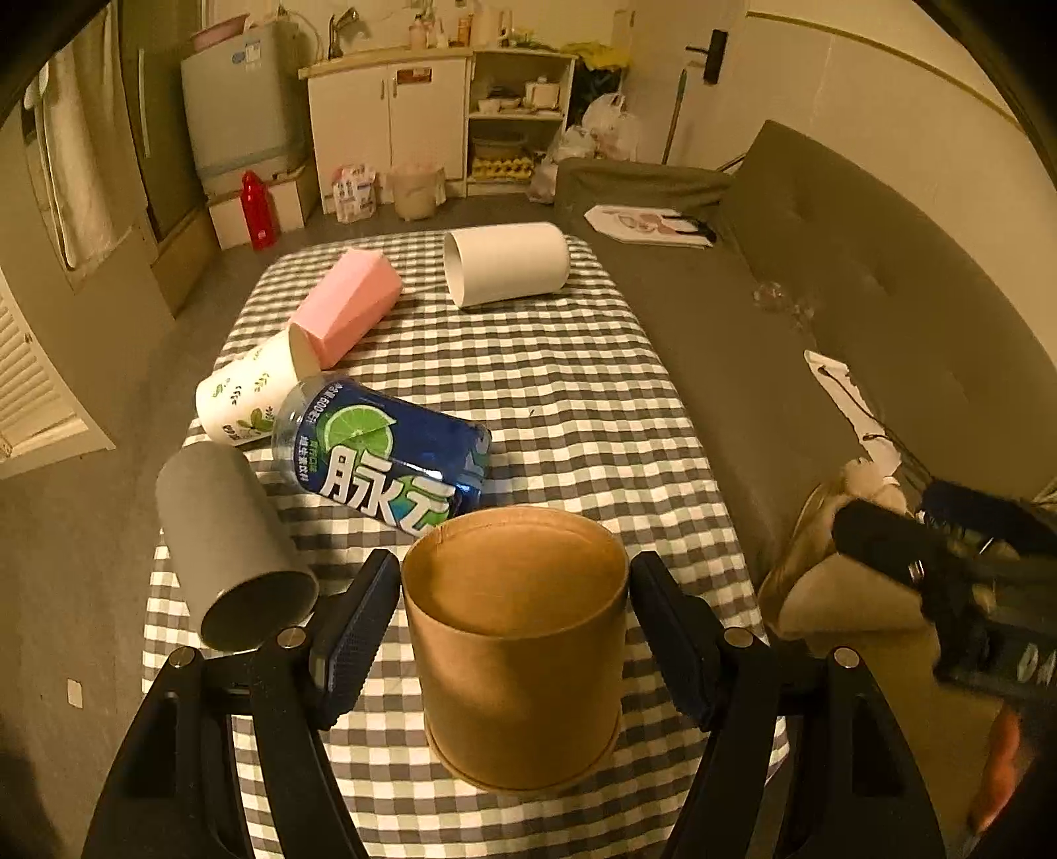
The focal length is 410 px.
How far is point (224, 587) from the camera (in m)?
0.131
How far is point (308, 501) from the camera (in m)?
0.229
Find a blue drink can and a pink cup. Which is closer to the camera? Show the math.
Blue drink can: pixel (384, 456), depth ≈ 17.8 cm
Pink cup: pixel (344, 308), depth ≈ 27.1 cm
Depths: 17.8 < 27.1
Answer: blue drink can
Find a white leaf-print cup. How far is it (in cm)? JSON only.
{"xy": [252, 390], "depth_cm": 20.9}
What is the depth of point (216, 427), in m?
0.212
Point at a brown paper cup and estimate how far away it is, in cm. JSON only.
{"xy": [522, 648], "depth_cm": 8.6}
